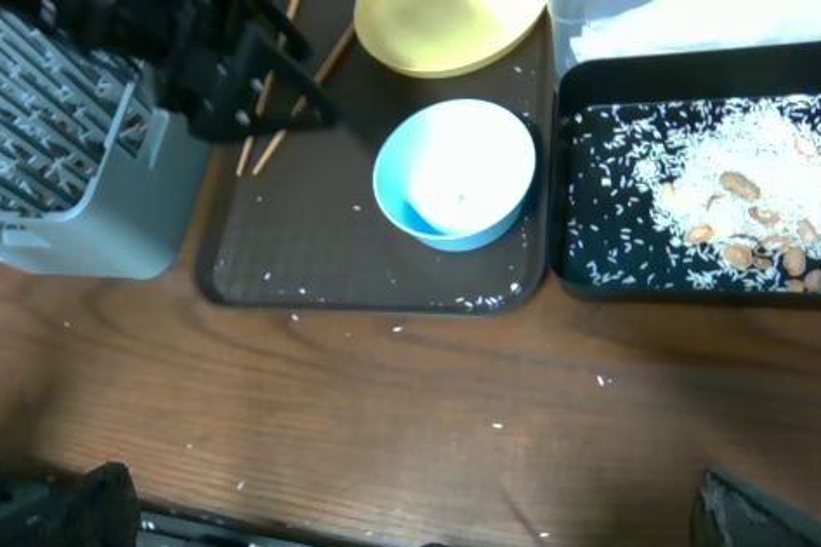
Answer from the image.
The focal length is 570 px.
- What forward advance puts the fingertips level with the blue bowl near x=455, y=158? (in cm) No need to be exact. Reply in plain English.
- The forward distance from the fingertips along the approach axis to the blue bowl near x=455, y=158 is 39 cm.
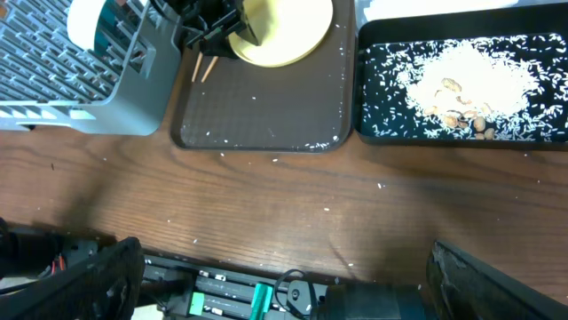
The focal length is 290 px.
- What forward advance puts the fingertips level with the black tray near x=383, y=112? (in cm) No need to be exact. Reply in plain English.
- The forward distance from the fingertips along the approach axis to the black tray near x=383, y=112 is 32 cm.
